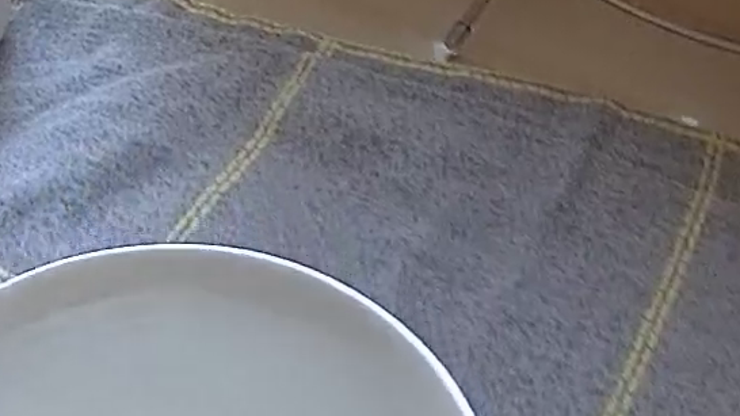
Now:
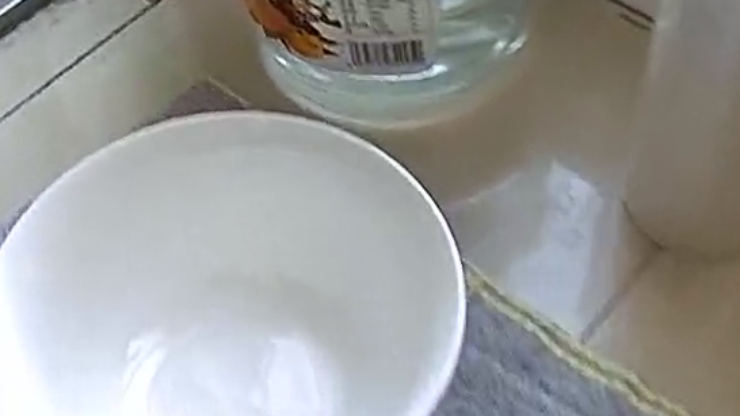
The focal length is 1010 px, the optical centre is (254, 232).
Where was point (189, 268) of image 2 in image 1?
out of view
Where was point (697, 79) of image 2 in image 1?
out of view
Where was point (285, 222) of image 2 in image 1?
out of view
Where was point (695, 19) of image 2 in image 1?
out of view
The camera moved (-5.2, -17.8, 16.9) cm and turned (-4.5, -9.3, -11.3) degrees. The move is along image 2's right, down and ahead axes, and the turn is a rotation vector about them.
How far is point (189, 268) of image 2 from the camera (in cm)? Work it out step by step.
In image 1: out of view, so can't triangulate
Estimated depth ≈ 26.3 cm
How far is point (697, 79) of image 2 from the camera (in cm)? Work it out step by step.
In image 1: out of view, so can't triangulate
Estimated depth ≈ 23.3 cm
